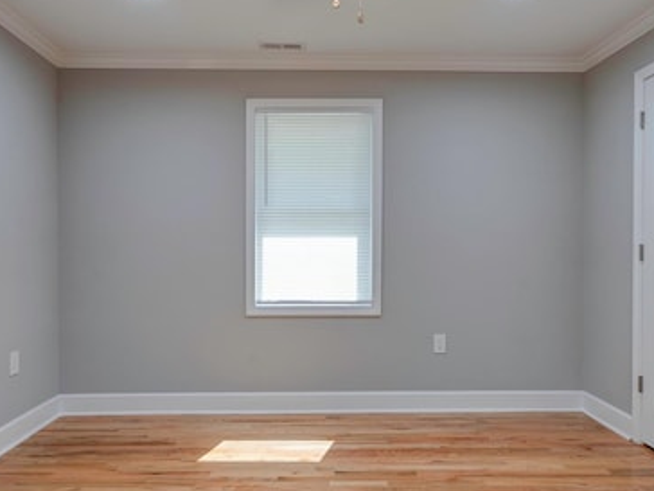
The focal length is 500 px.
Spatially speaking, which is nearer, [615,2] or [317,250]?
[615,2]

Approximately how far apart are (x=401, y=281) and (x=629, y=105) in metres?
1.78

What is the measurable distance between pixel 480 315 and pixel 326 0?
7.46 ft

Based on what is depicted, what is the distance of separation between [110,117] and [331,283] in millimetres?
1922

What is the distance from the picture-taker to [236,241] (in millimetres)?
3536

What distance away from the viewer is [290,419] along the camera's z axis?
11.0 feet

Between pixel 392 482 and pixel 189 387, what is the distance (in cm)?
168

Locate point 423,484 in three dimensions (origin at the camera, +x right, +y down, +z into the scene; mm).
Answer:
(466, 1162, 2424)

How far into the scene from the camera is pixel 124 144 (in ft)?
11.5

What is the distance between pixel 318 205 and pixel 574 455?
2.19 m

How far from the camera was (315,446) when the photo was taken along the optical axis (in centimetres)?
290

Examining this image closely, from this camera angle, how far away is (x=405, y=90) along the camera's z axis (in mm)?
3572

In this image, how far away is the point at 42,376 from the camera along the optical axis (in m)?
3.27

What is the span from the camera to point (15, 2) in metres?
2.76

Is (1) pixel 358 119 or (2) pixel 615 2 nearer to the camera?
(2) pixel 615 2

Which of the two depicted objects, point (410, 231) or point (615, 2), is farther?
point (410, 231)

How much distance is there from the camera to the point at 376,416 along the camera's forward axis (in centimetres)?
346

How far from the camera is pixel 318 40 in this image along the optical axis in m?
3.24

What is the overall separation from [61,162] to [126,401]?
5.64 feet

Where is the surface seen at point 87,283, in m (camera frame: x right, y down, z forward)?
(-1.67, 0.27, 3.49)

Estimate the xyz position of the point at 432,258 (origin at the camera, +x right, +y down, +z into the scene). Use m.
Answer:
(0.74, 0.09, 3.57)
